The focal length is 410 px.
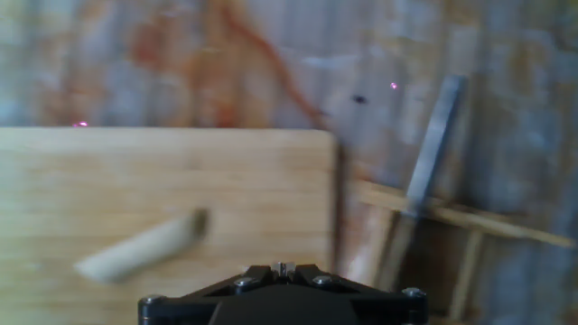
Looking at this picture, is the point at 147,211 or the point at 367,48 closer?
the point at 147,211

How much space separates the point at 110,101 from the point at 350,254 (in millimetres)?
276

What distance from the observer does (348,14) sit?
407 mm

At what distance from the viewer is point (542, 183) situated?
0.42m

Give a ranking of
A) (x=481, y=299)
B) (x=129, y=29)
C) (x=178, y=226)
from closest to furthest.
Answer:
(x=178, y=226)
(x=129, y=29)
(x=481, y=299)

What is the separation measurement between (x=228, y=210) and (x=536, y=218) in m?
0.31

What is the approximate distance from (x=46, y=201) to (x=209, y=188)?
0.14 metres

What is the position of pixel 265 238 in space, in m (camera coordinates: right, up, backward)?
(-0.025, -0.075, -0.383)

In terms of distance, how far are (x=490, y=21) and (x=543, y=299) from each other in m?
0.29

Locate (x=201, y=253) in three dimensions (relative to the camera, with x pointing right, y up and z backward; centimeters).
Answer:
(-8.3, -8.7, -37.8)

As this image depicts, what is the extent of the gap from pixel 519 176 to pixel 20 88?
19.51 inches

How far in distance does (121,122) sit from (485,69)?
36.5cm

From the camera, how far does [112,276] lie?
37.0 centimetres

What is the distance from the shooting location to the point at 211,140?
0.38 m

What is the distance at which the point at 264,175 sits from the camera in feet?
1.25

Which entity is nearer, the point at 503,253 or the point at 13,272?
the point at 13,272

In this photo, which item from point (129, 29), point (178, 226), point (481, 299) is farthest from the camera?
point (481, 299)

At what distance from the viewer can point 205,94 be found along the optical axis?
0.40m

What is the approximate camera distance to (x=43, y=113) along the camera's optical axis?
0.38 metres

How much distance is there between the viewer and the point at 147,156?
0.38 metres

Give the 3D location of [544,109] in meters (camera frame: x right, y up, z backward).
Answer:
(0.260, 0.051, -0.422)

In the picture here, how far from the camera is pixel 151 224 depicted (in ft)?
1.23

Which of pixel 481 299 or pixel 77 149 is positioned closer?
pixel 77 149
